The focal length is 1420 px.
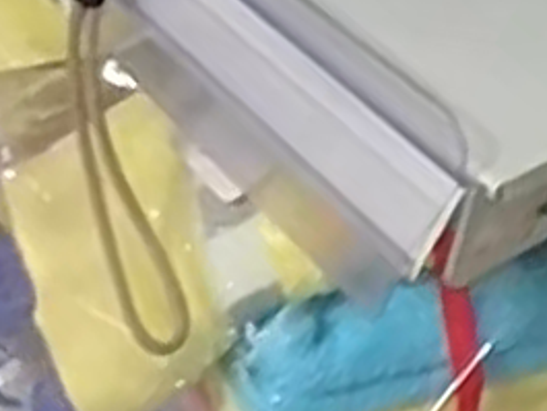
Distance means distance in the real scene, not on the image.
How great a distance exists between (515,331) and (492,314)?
0.49 inches

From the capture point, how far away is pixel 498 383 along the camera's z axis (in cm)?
50.9

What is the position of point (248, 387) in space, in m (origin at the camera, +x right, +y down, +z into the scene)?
(-0.009, 0.063, 0.494)

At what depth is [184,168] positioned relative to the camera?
506 millimetres

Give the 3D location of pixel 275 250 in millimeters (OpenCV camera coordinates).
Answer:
(1, 15, 483)

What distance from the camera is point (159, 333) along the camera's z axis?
0.469 meters

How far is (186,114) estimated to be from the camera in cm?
51.9

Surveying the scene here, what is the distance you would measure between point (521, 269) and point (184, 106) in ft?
0.440

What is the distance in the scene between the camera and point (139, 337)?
0.463 metres

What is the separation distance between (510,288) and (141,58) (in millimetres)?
151

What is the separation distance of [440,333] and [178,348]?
91 millimetres

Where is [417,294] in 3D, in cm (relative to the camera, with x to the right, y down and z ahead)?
(4.9, 3.0, 48.1)

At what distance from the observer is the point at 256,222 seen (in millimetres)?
485

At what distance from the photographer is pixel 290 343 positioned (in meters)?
0.478

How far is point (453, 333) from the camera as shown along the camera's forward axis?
49.0 centimetres

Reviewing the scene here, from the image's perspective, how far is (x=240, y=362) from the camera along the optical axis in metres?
0.496
